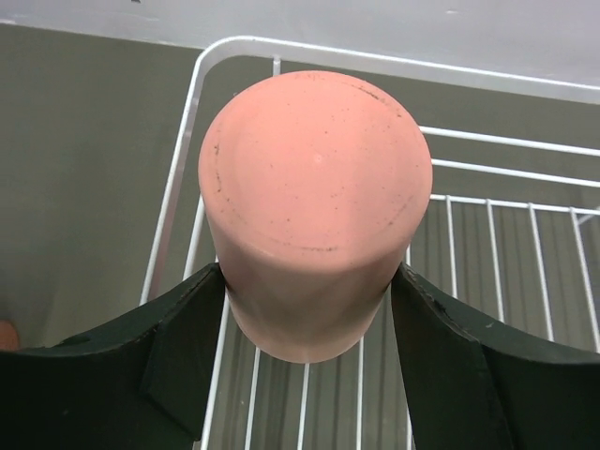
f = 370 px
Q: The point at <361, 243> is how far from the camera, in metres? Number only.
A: 0.086
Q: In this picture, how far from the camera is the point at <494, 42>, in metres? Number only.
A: 0.280
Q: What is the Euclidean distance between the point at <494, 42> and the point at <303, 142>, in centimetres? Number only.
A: 26.4
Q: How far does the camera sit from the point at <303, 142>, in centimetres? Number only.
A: 9.6
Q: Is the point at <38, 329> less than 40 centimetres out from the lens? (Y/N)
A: Y
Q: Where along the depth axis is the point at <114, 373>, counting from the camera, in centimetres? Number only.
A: 6.3
